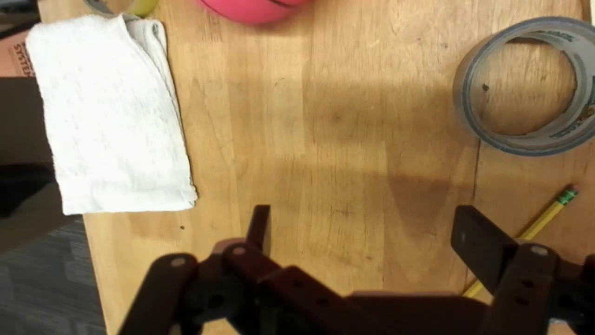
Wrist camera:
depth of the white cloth 37cm
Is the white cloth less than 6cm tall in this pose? yes
